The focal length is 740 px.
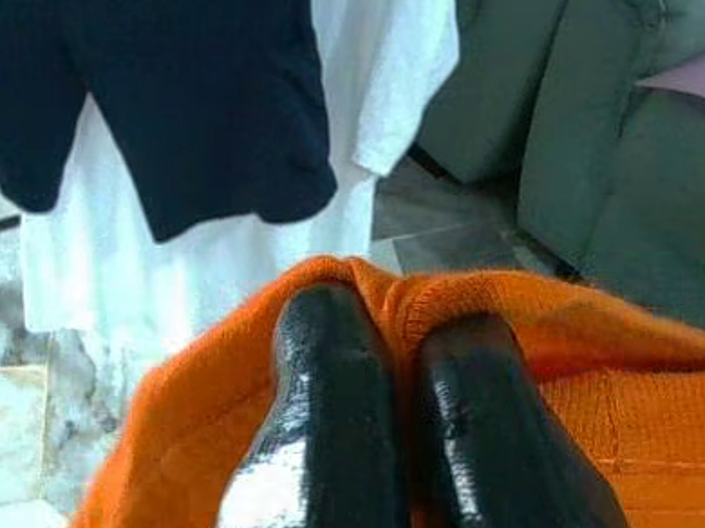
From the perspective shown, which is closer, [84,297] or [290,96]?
[290,96]

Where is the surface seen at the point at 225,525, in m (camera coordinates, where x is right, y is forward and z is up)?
(-0.011, 0.061, -0.022)

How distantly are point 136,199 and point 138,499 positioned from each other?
0.688 meters

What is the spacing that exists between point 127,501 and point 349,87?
0.630m

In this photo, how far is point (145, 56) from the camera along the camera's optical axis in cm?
63.2

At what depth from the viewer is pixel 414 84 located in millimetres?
701

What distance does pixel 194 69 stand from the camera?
634mm

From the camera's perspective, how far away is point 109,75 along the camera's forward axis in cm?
64.9

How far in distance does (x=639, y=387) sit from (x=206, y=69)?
588mm

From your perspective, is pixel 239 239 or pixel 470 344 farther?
pixel 239 239

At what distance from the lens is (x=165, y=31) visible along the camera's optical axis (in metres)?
0.616

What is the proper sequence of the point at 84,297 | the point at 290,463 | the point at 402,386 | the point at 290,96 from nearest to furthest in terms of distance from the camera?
the point at 290,463, the point at 402,386, the point at 290,96, the point at 84,297

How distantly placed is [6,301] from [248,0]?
648 millimetres

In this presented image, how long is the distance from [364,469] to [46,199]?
77.6cm

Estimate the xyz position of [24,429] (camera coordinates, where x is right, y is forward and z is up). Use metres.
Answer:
(-0.405, 0.890, -0.204)

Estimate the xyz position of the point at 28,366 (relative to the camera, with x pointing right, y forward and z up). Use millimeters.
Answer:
(-429, 957, -135)

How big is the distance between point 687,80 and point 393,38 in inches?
16.59

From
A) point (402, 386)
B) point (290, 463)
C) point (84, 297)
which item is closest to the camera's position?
point (290, 463)

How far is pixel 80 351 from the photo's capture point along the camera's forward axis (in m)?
0.989

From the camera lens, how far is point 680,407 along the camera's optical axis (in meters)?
0.100

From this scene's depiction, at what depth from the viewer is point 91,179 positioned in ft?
2.485

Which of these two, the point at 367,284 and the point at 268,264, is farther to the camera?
the point at 268,264

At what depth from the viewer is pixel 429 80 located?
2.321 ft
